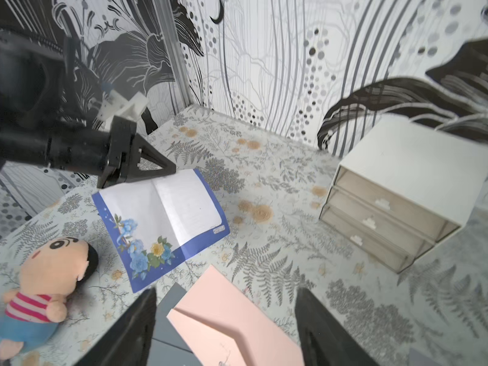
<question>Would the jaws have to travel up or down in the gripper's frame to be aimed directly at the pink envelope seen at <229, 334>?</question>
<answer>down</answer>
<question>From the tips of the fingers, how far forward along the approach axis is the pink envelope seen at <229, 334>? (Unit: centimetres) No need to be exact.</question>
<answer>approx. 13 centimetres</answer>
